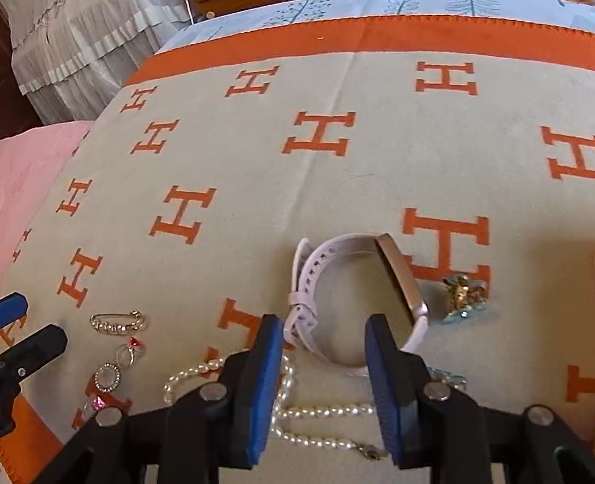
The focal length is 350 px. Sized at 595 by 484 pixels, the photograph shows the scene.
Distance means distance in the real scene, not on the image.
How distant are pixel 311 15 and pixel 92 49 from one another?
1308 millimetres

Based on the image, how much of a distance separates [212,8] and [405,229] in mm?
1144

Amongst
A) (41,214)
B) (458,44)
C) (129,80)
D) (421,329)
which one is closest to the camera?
(421,329)

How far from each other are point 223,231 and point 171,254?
0.131 ft

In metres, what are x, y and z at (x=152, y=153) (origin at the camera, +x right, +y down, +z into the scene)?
(-0.134, -0.080, 0.295)

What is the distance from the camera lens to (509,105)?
0.638 ft

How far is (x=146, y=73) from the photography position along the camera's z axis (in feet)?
1.37

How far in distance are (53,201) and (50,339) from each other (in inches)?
9.30

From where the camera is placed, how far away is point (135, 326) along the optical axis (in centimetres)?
20.0

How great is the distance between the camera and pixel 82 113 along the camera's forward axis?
151.6 cm

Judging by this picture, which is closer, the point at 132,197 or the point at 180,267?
the point at 180,267

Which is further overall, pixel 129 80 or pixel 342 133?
pixel 129 80

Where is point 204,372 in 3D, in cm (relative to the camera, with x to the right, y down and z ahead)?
(-4.9, 6.7, 16.9)

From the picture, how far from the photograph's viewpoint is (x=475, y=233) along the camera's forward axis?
0.529ft

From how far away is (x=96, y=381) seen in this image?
0.619ft

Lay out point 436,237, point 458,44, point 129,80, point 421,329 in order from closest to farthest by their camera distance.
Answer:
point 421,329 < point 436,237 < point 458,44 < point 129,80

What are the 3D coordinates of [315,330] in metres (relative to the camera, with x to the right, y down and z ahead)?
(0.008, 0.042, 0.164)

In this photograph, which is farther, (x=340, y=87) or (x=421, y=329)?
(x=340, y=87)

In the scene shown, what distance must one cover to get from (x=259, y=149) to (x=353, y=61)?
11.8cm

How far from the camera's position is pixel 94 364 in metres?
0.20

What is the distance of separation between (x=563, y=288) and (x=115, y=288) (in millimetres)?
272

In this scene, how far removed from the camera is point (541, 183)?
16.0 centimetres

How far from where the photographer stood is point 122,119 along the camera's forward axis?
363 mm
